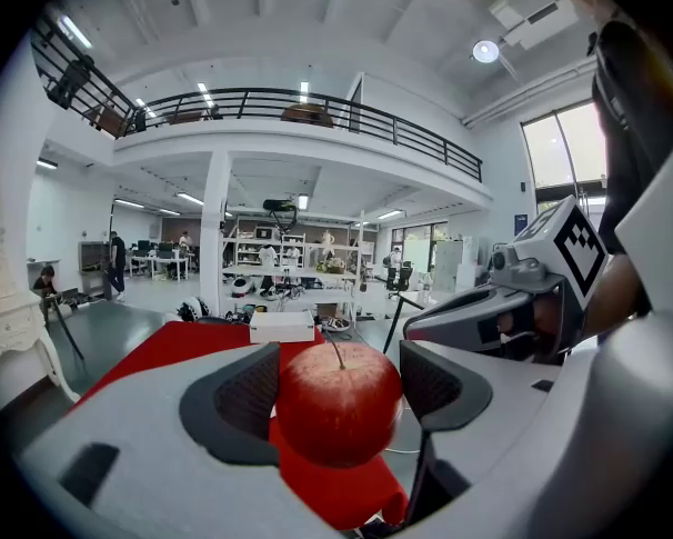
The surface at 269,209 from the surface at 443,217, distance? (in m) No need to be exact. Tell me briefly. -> Roughly 5.0 metres.
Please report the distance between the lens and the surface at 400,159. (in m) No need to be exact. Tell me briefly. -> Its depth is about 2.3 metres.
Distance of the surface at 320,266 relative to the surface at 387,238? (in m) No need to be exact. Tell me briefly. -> 4.3 metres or so.
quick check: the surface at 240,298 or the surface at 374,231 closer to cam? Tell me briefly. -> The surface at 240,298 is closer to the camera.
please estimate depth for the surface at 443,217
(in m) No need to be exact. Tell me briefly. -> Looks like 4.6 metres.
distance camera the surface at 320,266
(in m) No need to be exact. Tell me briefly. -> The depth is 2.5 metres.
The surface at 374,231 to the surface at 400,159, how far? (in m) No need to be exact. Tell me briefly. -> About 4.2 metres, straight-line.
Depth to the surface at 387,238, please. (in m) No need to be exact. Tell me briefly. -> That's 6.1 metres.
